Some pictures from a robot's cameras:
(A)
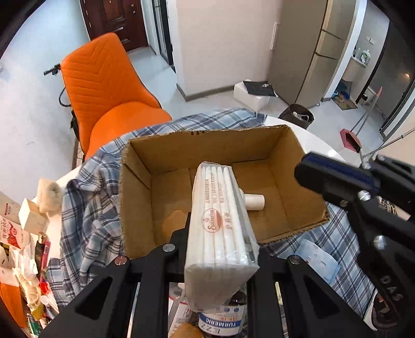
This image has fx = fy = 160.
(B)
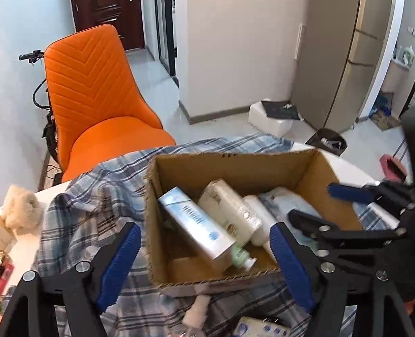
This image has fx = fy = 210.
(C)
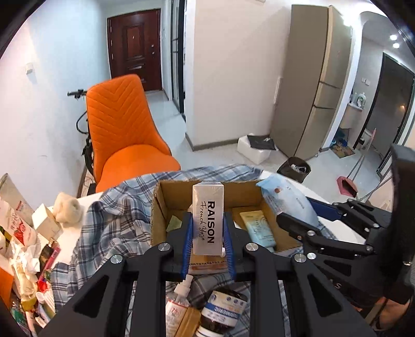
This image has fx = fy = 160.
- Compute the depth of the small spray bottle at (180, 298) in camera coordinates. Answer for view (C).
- 17.7 centimetres.
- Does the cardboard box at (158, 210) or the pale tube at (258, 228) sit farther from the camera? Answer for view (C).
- The pale tube.
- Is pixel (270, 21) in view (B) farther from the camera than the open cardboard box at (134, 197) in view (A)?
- Yes.
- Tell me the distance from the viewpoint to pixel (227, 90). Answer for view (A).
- 151.4 centimetres.
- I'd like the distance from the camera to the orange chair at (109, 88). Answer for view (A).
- 65.2 centimetres.
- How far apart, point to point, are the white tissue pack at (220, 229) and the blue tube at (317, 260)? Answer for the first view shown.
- 21.6 centimetres.
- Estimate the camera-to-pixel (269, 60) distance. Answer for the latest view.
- 116.0 centimetres.
